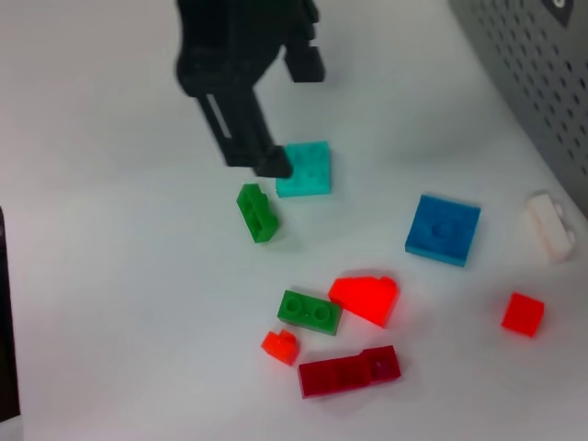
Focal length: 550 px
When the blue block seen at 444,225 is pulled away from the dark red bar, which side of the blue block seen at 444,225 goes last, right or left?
left
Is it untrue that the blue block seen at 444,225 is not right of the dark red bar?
yes
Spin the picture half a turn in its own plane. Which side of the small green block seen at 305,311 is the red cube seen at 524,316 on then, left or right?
left
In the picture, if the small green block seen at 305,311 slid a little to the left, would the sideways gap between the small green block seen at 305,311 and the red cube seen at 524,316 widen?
yes
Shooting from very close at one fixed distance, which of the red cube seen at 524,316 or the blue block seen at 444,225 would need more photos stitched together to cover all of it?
the blue block
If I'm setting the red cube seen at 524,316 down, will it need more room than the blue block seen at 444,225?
no
